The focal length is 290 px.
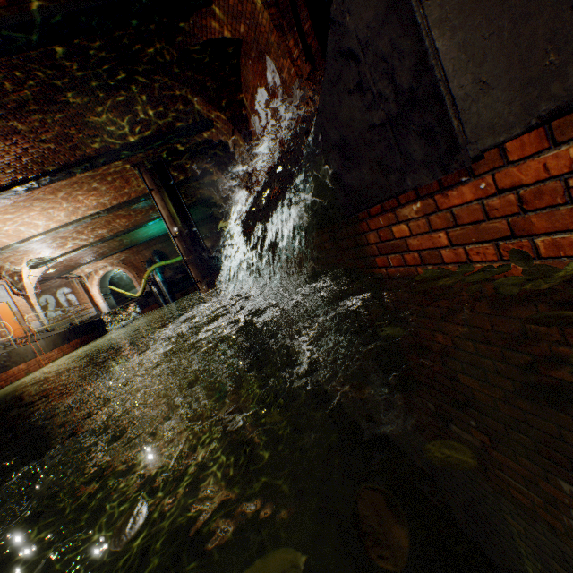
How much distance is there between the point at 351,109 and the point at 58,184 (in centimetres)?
1266

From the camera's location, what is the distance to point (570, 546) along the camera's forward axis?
1.71 metres

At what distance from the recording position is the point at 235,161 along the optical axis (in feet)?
46.3

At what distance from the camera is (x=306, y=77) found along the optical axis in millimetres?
5703

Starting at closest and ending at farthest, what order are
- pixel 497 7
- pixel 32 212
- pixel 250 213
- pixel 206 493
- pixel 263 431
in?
pixel 497 7 → pixel 250 213 → pixel 206 493 → pixel 263 431 → pixel 32 212

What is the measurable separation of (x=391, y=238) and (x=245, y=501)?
646 centimetres

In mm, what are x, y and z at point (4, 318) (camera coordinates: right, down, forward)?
(-15026, 1696, 15289)

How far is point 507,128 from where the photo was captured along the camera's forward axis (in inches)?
38.9

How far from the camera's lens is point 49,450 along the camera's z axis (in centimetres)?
1120

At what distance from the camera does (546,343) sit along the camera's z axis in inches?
50.4

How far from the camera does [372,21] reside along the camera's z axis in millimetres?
1244

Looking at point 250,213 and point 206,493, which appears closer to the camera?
point 250,213

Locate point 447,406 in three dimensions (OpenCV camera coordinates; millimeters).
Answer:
(1274, 955, 2271)

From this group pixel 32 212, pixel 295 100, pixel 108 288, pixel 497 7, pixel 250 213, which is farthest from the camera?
pixel 108 288

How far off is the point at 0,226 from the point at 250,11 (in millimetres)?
12798

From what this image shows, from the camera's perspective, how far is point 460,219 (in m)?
1.40

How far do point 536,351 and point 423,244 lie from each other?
0.75 meters

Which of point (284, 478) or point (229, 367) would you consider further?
point (229, 367)

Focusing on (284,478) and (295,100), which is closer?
(284,478)

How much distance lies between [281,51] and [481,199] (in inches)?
251

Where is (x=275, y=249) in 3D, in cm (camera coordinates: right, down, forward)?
(-19, -62, 476)

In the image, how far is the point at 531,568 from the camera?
2211 mm

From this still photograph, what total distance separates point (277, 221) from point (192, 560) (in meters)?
6.31
